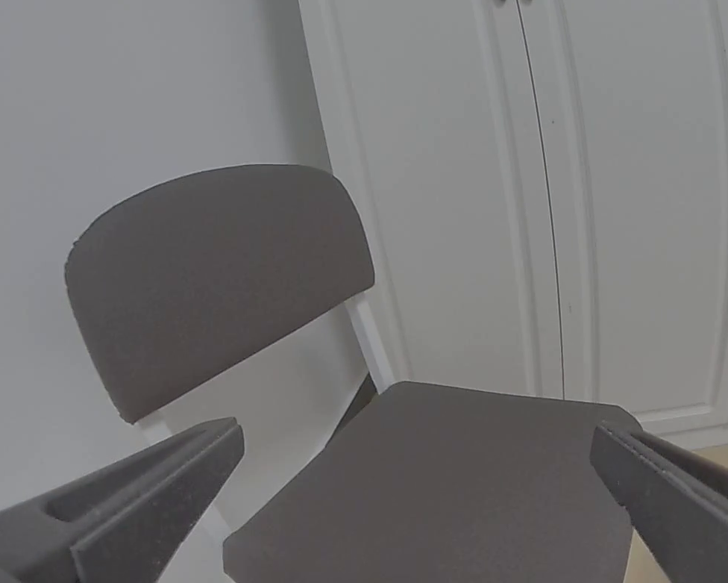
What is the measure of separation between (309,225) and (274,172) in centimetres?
8.0

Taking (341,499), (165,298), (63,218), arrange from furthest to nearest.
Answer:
(63,218) → (341,499) → (165,298)

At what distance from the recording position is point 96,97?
1.612ft

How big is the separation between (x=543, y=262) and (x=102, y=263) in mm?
657

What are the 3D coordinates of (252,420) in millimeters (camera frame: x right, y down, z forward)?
(-232, 267, 785)

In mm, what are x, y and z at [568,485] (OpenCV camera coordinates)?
(199, 203, 339)

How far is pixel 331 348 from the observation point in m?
1.090

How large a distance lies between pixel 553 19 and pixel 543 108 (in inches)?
6.01

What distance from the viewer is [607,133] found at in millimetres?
526

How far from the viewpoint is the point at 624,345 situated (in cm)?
66.0

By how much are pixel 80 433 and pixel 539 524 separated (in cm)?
56.5

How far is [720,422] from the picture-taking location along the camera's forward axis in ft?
2.106

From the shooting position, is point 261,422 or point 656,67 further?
point 261,422

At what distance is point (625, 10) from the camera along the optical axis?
429 millimetres

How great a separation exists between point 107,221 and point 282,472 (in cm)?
71.2

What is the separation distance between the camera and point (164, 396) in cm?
35.2

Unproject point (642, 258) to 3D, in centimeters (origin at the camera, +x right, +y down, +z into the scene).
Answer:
(49.8, -4.8, 58.4)

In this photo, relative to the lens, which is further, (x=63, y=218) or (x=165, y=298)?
(x=63, y=218)

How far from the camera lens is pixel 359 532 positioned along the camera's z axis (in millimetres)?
364

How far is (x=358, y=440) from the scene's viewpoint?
1.650 feet

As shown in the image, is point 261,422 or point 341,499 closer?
point 341,499

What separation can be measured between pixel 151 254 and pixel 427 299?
537mm

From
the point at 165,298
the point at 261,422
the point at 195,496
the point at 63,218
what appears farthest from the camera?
the point at 261,422
